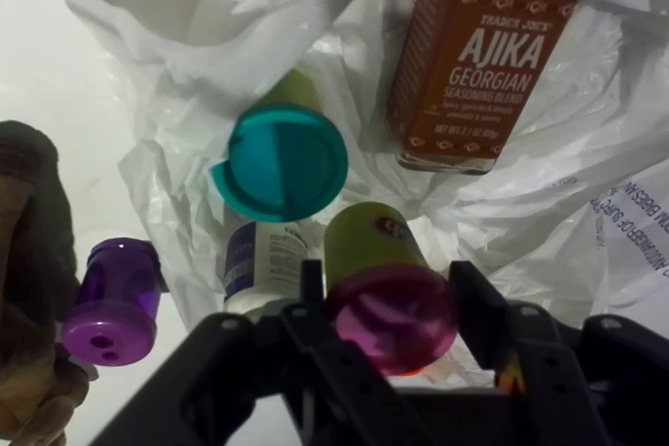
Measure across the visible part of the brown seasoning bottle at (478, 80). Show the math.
Actual size ≈ 5.3 cm
Edge pixels: (400, 58), (530, 95)
Apparent size = √((530 - 400)² + (95 - 58)²) = 135 px
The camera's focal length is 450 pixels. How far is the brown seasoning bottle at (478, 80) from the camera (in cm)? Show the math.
Depth = focal length × actual size / apparent size = 450 × 5.3 / 135 = 17.7 cm
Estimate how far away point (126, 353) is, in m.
0.237
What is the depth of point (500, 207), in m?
0.253
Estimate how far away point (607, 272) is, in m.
0.248
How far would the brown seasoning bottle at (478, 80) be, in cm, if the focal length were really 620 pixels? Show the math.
Depth = focal length × actual size / apparent size = 620 × 5.3 / 135 = 24.3 cm
